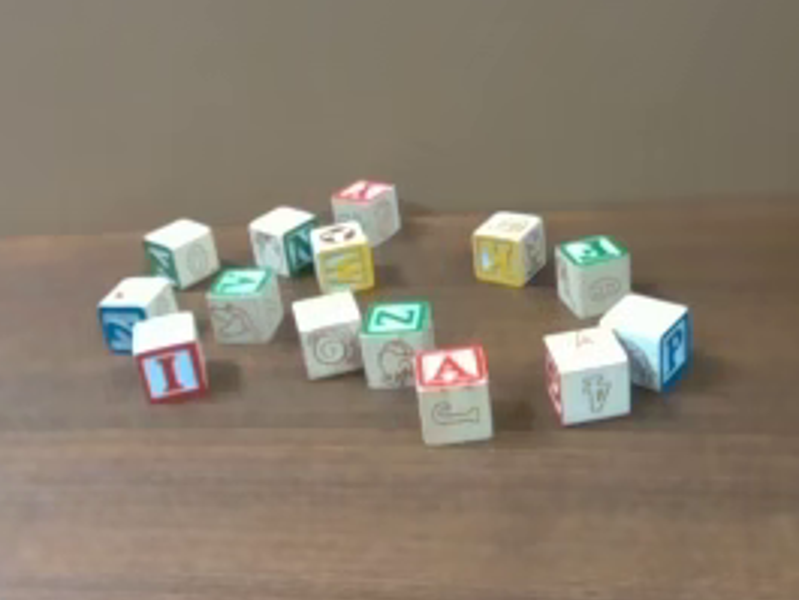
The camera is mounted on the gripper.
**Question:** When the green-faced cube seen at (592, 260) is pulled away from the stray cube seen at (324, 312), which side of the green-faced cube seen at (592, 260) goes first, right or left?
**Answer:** Right.

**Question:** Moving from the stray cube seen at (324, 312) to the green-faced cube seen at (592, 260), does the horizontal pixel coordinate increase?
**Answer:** Yes.

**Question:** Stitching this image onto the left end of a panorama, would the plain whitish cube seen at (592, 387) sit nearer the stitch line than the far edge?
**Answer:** Yes.

